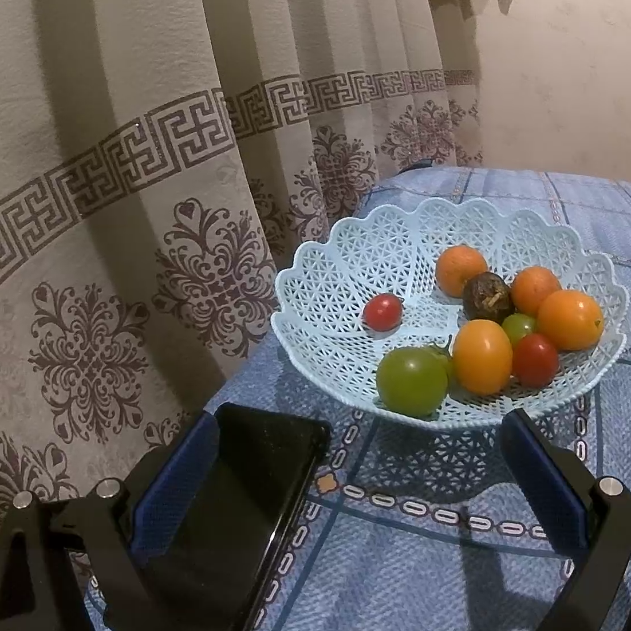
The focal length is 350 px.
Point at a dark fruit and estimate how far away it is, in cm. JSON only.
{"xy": [485, 295], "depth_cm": 21.5}
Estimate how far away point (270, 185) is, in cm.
32.4
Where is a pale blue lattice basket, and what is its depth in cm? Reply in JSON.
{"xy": [383, 251], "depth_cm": 28.2}
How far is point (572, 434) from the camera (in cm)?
15.5
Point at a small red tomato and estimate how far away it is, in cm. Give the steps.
Pixel: (383, 310)
Opposite edges: (363, 312), (401, 312)
Size in the image = 401 − 363 = 38 px
True size ≈ 2.6 cm
Depth = focal length × true size ÷ size in the image = 350 × 2.6 ÷ 38 = 23.9 cm
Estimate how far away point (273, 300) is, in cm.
29.0
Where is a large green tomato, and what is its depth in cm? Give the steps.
Pixel: (412, 383)
Opposite edges: (376, 382), (448, 382)
Size in the image = 448 − 376 = 72 px
True size ≈ 3.4 cm
Depth = focal length × true size ÷ size in the image = 350 × 3.4 ÷ 72 = 16.5 cm
